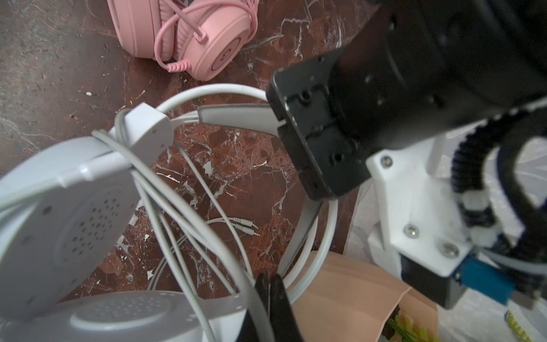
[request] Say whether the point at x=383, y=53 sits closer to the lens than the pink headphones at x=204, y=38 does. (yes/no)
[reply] Yes
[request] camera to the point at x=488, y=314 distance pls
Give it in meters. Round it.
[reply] 0.30 m
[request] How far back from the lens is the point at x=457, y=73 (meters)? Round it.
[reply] 0.05 m
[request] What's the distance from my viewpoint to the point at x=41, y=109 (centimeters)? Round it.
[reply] 20 cm
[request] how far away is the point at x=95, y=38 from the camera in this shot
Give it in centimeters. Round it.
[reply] 22 cm
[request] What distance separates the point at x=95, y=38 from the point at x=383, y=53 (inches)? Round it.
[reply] 12 in
